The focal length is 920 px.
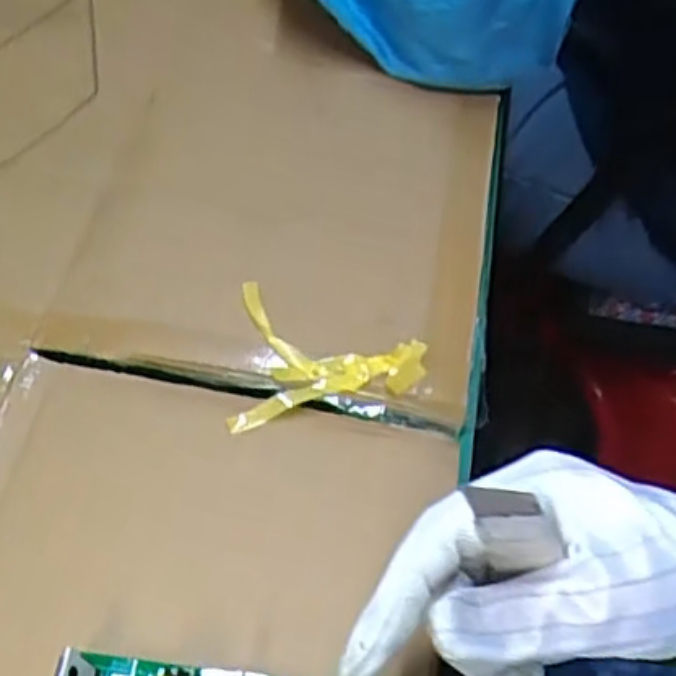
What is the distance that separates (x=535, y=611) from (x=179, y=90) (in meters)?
0.398

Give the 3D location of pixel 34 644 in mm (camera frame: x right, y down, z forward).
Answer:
(-112, 113, 320)

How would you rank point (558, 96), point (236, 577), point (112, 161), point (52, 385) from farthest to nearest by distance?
point (558, 96), point (112, 161), point (52, 385), point (236, 577)

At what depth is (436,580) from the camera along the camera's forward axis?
0.286 m

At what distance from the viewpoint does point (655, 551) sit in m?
0.287

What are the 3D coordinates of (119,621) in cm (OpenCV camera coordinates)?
(-8.1, 10.6, 32.9)

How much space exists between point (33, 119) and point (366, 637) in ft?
1.253

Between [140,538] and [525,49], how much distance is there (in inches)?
13.88

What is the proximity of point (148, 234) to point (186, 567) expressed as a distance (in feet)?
0.633

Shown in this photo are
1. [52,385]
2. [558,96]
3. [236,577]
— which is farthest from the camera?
[558,96]

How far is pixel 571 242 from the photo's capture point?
768mm

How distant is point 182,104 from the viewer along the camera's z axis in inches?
21.79

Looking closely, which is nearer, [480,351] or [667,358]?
[480,351]

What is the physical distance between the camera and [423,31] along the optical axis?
1.759 feet

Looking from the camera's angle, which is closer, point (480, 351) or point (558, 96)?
point (480, 351)

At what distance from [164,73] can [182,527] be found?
12.27 inches

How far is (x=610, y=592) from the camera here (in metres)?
0.274

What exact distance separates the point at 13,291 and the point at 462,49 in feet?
0.920

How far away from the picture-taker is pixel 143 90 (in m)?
0.554

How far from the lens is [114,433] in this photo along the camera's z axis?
392 millimetres

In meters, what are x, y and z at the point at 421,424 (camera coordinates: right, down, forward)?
(0.035, 0.039, 0.410)

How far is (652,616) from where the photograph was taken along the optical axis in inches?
10.94
